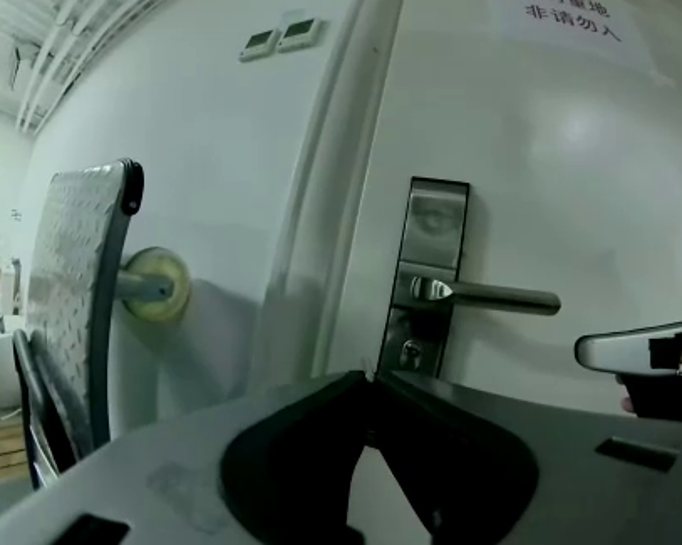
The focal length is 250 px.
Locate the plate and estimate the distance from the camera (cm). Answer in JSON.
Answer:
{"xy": [433, 259], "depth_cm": 25.7}

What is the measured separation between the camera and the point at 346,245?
1.015 ft

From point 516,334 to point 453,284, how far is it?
115 millimetres

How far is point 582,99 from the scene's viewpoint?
20.6 centimetres

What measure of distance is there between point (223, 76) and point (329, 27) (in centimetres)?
27.1

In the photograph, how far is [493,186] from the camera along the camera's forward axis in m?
0.250

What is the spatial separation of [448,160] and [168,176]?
0.574 meters

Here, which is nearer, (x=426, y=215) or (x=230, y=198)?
(x=426, y=215)

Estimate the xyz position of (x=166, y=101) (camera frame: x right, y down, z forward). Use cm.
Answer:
(-50.5, -46.7, 55.2)

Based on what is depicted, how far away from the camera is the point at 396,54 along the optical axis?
0.967 feet

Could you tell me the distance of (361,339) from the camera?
28.9cm

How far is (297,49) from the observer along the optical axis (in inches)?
15.74

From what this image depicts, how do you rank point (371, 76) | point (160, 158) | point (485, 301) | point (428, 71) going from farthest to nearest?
1. point (160, 158)
2. point (371, 76)
3. point (428, 71)
4. point (485, 301)

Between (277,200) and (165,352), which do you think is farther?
(165,352)

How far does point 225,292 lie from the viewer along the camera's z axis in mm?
404

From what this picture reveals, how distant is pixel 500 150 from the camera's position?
24.7 cm

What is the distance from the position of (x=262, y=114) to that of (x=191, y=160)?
18.9 cm

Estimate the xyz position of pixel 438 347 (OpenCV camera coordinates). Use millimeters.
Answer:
(101, 81, 252)
